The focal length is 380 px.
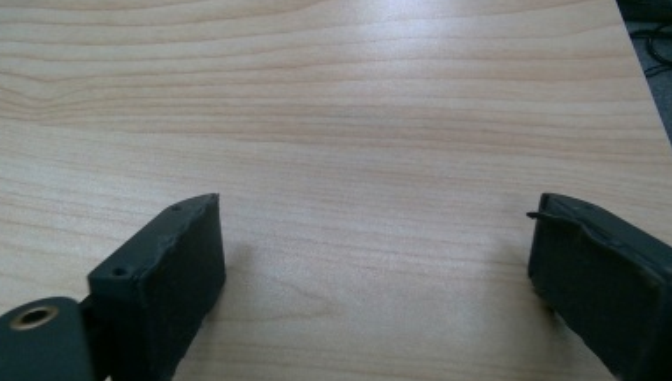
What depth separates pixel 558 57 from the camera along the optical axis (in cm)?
13.6

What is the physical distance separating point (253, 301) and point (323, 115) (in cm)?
6.2

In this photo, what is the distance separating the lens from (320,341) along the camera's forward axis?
0.093 meters

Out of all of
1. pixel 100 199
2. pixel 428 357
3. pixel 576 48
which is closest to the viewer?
pixel 428 357

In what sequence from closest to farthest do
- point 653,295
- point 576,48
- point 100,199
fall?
point 653,295 → point 100,199 → point 576,48

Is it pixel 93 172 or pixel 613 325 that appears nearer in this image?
pixel 613 325

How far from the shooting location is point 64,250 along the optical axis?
0.342ft

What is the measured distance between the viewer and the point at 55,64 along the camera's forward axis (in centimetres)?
13.9

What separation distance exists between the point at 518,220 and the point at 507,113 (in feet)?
0.128

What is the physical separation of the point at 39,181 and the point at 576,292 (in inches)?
5.64

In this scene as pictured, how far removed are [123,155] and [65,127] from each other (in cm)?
2.5

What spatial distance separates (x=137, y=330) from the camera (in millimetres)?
60

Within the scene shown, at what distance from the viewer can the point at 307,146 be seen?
120mm

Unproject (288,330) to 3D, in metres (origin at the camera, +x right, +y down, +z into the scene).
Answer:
(-0.012, 0.035, 0.095)

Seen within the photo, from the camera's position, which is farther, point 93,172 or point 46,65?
point 46,65

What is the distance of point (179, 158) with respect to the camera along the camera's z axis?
11.8 cm

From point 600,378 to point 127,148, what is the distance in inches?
5.63

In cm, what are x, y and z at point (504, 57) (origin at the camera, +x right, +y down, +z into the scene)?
(6.1, -4.8, 13.7)

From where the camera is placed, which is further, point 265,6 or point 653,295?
point 265,6

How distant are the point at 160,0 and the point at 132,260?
133 mm

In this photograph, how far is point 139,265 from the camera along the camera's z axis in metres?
0.061

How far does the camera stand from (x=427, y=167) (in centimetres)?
11.5

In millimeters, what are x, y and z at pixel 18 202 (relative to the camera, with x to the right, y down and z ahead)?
(-92, 4, 112)
